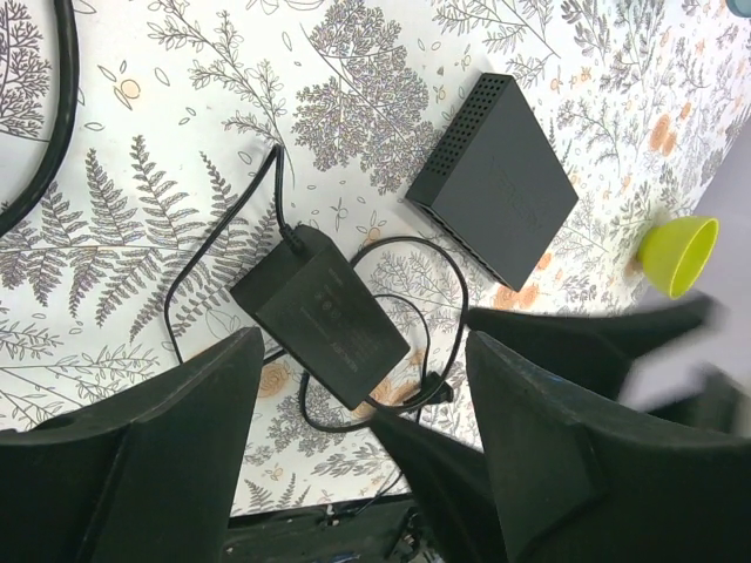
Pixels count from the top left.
Nearest to the fingers out of the black power adapter near [319, 314] and the switch near [493, 176]?

the black power adapter

